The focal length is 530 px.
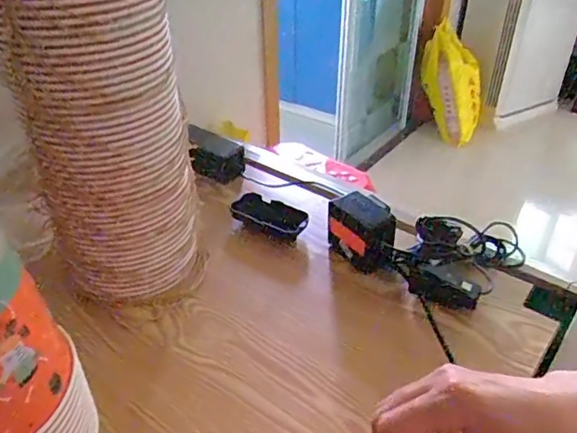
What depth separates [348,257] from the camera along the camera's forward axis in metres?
0.662

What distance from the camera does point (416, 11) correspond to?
2162mm

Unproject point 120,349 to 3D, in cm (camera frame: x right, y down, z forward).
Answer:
(-18.1, 14.3, 55.9)

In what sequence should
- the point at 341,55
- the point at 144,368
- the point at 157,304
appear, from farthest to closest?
the point at 341,55
the point at 157,304
the point at 144,368

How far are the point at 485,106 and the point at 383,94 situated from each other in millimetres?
567

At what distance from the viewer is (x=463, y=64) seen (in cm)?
239.0

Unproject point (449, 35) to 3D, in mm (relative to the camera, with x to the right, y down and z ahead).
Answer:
(708, -799, 2351)

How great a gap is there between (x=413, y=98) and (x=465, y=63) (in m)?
0.274

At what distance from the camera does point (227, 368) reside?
0.539 metres

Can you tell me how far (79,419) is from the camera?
1.483 feet

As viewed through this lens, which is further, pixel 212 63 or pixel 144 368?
pixel 212 63

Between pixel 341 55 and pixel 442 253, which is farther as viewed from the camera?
pixel 341 55

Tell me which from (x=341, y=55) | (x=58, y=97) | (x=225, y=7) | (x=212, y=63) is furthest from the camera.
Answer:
(x=341, y=55)

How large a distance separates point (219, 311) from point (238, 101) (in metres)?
1.296

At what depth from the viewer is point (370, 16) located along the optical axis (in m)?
2.131

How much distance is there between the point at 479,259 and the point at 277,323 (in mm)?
260

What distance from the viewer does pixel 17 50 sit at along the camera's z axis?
0.440 meters

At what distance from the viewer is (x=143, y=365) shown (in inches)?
21.29

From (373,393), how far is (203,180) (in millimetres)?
417

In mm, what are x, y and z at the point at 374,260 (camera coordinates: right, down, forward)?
(103, 52, 633)

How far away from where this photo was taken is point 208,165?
2.644 feet

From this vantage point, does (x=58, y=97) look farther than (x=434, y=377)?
Yes

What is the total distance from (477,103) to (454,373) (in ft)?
8.038
